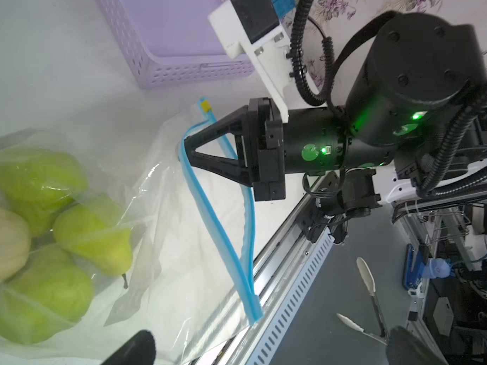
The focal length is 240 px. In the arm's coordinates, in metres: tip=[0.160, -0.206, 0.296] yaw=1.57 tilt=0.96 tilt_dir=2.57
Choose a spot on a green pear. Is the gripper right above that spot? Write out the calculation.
Green pear: at (89, 232)
Spot straight below the gripper: (140, 298)
Gap right in the image ≈ -0.067 m
Gap up in the image ≈ 0.068 m
Image right, in the arm's axes = (cos(yaw), sin(yaw)) = (cos(1.57), sin(1.57)) = (0.001, 1.000)
Image up, in the arm's axes = (-sin(yaw), cos(yaw)) = (-1.000, 0.001)
Move = gap right × image right + gap up × image up = -0.067 × (0.001, 1.000) + 0.068 × (-1.000, 0.001) = (-0.068, -0.067) m
Goal = tip + move = (0.160, -0.206) + (-0.068, -0.067) = (0.092, -0.273) m
Length of the move = √((-0.068)² + (-0.067)²) = 0.095 m
Lined up (within 0.02 m)? 0.095 ≥ 0.02, so no
